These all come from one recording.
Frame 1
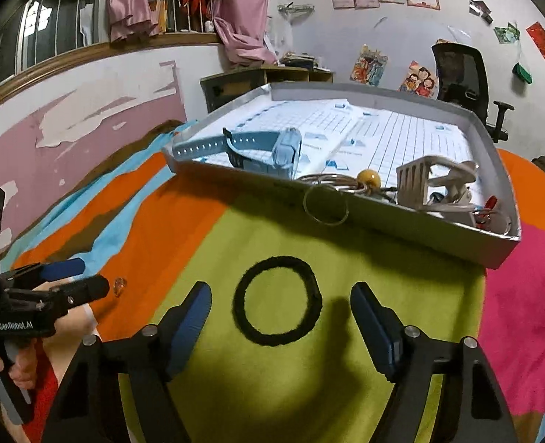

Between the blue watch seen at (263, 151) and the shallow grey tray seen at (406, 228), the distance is 4.8 in.
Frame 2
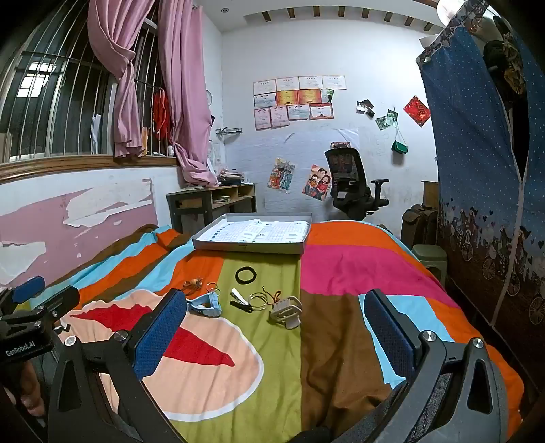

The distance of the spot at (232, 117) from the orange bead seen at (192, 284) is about 99.7 in.
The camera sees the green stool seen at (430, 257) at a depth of 38.7 in.
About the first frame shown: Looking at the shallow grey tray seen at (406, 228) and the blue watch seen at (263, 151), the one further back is the blue watch.
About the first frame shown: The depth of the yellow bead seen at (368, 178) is 5.4 in.
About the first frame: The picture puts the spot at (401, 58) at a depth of 50.6 in.
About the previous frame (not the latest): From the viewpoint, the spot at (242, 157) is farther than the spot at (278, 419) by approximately 3.1 in.
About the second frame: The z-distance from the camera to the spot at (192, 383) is 9.3 in.
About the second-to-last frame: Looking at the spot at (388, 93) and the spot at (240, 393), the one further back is the spot at (388, 93).
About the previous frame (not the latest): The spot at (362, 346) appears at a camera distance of 4.3 in.
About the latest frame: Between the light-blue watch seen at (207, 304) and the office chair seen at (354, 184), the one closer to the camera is the light-blue watch.
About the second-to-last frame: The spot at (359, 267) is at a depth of 5.4 in.
